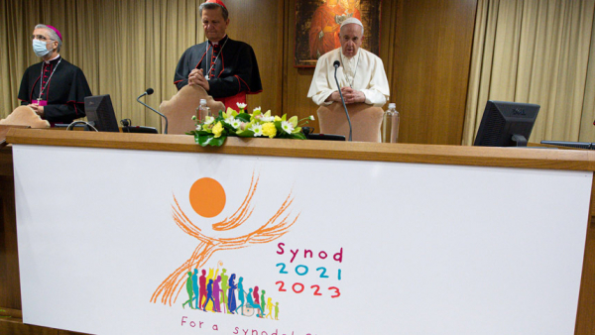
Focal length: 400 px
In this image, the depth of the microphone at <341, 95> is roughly 206.7 cm.
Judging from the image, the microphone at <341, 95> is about 41.6 cm long.
